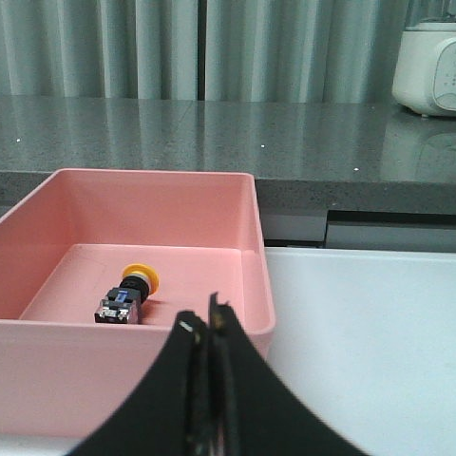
Q1. Robot, how far are your fingertips from the button at x=126, y=294 (millimeters)? No need to be exact. Return JSON.
A1. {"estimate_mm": 317}

Q2. Along the line the hand is pointing, how far ahead of the fingertips does the pink bin at x=85, y=379 lie (millimeters)? No need to be exact. Return JSON.
A2. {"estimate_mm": 146}

Q3. In the wrist cam, what up/down offset separates the end effector's pointing axis from the pink bin at x=85, y=379 (millimeters)? No need to be exact. Return JSON. Positive means down.
A3. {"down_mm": 132}

